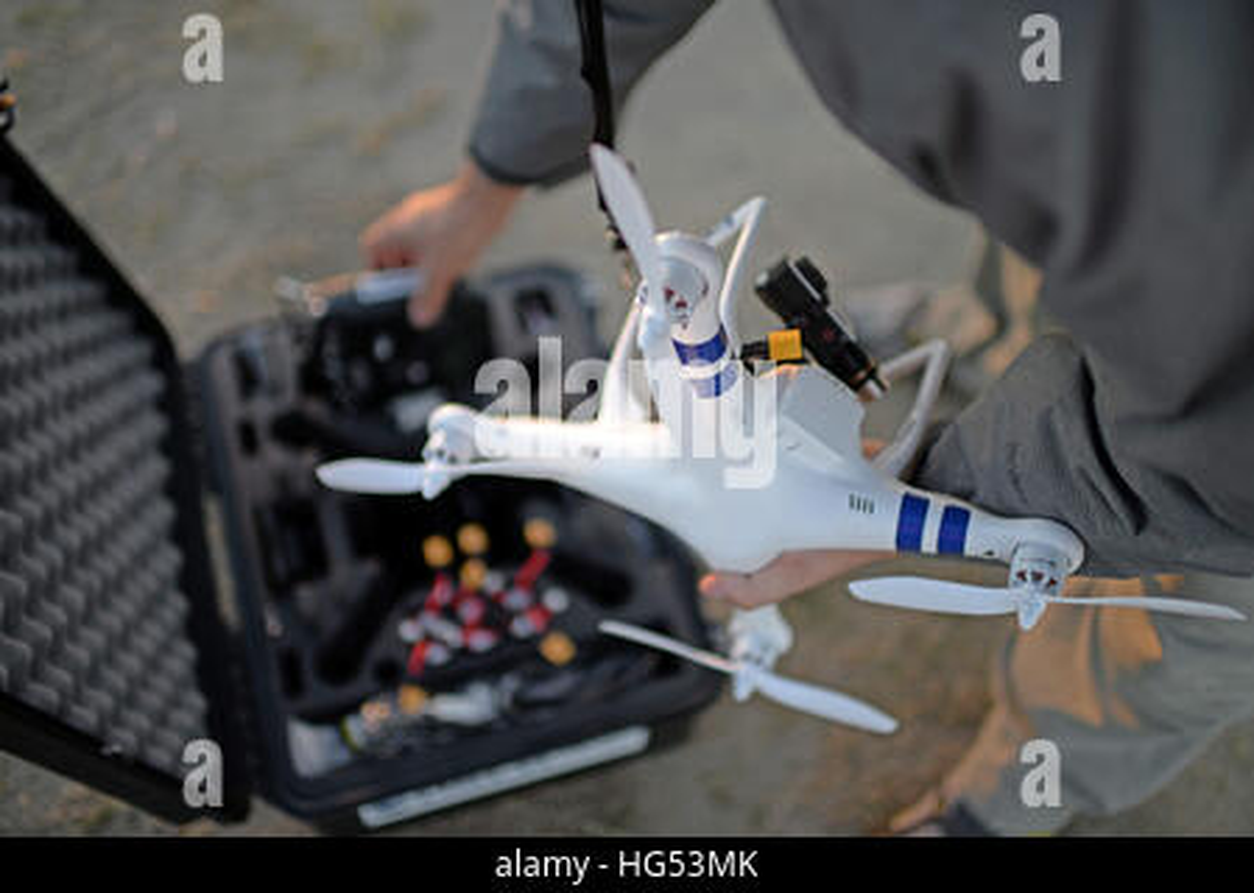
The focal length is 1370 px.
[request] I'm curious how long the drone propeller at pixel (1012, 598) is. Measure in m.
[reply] 0.207 m.
